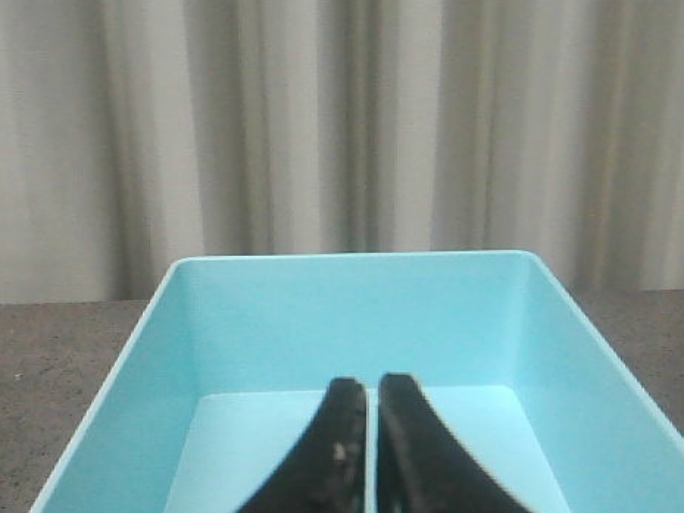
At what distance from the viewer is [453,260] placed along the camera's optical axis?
479 mm

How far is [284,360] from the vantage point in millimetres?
500

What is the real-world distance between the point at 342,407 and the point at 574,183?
612 millimetres

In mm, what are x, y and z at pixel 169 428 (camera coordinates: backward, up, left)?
(-421, -99, 99)

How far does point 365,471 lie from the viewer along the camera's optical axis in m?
0.09

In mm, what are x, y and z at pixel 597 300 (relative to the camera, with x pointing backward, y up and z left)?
(-676, -42, -241)

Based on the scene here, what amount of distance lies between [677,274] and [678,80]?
0.18 meters

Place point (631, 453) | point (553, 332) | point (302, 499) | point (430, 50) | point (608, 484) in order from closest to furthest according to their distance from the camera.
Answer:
point (302, 499), point (631, 453), point (608, 484), point (553, 332), point (430, 50)

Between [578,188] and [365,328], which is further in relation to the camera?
[578,188]

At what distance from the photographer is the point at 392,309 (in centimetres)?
48.9

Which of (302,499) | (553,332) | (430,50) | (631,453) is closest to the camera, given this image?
(302,499)

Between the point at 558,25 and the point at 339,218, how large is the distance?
10.10 inches

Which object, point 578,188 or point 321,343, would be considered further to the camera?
point 578,188

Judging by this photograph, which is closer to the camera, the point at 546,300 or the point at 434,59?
the point at 546,300

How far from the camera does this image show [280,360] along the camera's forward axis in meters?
0.50

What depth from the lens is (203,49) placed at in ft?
2.04

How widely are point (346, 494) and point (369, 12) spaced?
0.62m

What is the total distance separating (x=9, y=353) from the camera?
583mm

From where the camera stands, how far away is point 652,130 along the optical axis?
666 mm

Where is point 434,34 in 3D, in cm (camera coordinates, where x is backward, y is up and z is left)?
(-61.7, 18.9, -7.9)

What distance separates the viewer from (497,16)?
0.65m

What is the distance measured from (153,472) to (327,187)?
339mm
